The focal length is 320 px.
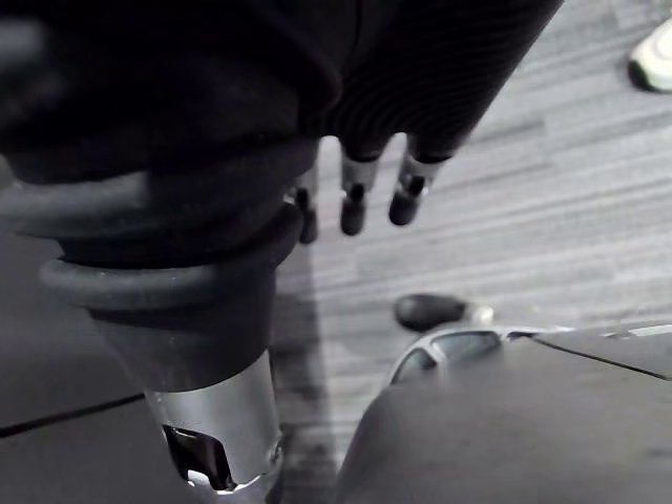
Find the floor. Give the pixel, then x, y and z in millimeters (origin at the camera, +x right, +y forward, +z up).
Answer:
(503, 210), at (292, 527, 89)

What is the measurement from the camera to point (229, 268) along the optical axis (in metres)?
0.061

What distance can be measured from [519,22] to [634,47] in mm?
679

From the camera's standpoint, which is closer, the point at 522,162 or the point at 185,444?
the point at 185,444

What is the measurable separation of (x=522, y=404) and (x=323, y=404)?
21.04 inches

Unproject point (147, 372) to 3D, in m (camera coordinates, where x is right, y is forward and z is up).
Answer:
(-0.039, 0.069, -0.024)

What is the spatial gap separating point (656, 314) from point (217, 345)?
0.624 meters

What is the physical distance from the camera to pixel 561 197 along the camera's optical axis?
50.7 cm

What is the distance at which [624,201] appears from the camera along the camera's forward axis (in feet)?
1.573

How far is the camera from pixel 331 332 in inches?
23.20

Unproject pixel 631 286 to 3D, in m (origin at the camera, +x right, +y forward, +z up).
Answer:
(0.450, 0.464, -0.033)

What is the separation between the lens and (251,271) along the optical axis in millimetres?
65

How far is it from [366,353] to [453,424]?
0.483 meters

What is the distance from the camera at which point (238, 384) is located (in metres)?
0.079

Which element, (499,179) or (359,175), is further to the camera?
(499,179)

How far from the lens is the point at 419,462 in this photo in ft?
0.271

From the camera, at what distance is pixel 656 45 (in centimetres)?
45.0

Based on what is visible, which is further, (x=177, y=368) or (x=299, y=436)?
(x=299, y=436)
